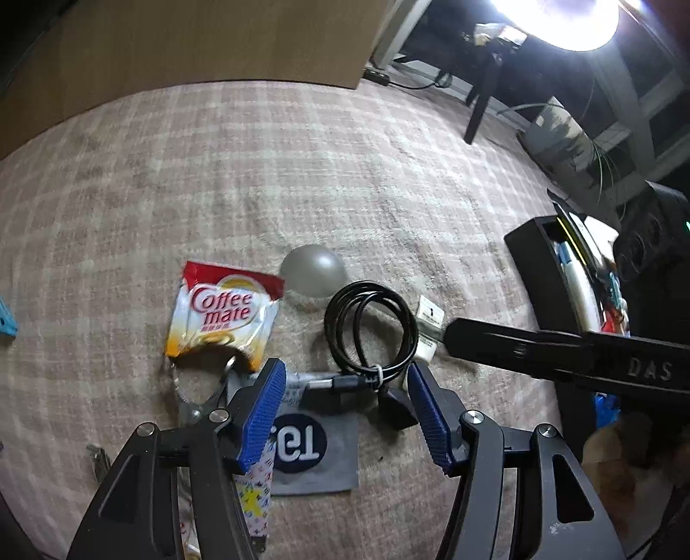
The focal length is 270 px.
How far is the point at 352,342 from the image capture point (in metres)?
0.154

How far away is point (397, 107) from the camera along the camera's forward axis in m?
0.270

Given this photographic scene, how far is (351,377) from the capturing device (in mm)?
132

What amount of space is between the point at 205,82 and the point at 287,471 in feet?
1.147

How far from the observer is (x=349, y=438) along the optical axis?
0.133 metres

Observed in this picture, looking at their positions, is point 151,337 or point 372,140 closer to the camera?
point 151,337

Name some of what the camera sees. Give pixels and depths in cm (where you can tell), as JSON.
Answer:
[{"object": "checked carpet", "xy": [302, 172], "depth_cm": 18.5}, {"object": "black container", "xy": [539, 276], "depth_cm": 21.9}, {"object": "coiled black cable", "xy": [371, 328]}, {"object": "Coffee mate sachet", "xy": [224, 315], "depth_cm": 13.1}, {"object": "grey spoon", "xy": [313, 276], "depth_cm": 16.1}]

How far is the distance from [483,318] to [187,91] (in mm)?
360

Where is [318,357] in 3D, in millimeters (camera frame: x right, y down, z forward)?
(-16, 38, 146)

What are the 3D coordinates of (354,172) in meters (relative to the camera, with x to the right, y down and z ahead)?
(0.007, -0.097, 0.202)

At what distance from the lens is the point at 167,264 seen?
133 millimetres

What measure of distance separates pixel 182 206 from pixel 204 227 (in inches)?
0.99

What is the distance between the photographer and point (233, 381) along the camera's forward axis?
0.121 metres

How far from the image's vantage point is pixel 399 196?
8.23 inches

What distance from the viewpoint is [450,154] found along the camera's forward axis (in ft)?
0.878

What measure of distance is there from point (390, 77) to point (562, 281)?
365mm

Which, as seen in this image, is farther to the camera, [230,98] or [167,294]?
[230,98]

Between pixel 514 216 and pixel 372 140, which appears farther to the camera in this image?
pixel 514 216
